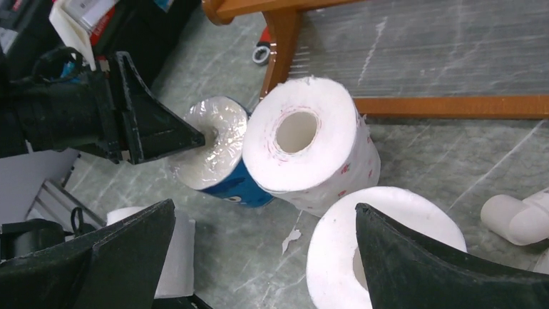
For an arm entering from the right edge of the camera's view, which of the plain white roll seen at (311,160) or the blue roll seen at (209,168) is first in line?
the plain white roll
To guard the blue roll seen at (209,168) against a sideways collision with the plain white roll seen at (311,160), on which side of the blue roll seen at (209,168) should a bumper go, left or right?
right
